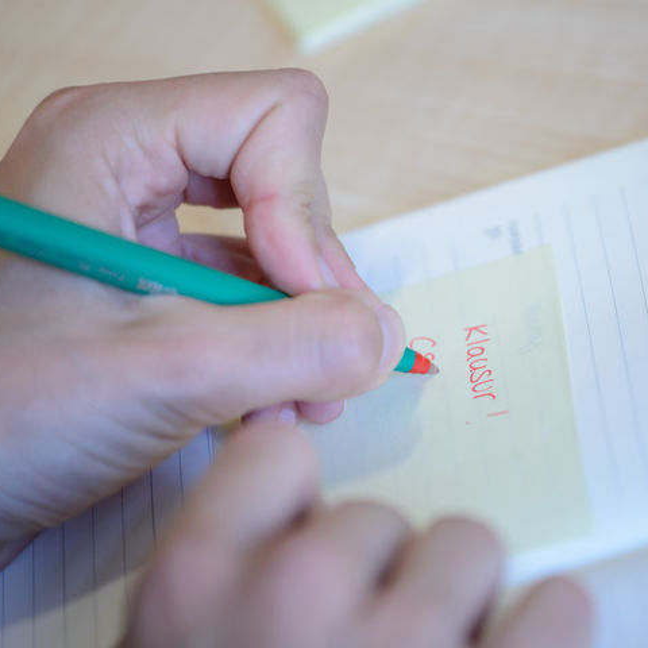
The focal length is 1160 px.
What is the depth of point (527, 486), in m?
0.27
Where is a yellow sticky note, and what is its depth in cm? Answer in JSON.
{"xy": [473, 409], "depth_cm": 28.9}
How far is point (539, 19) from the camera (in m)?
0.36
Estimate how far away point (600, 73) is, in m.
0.34
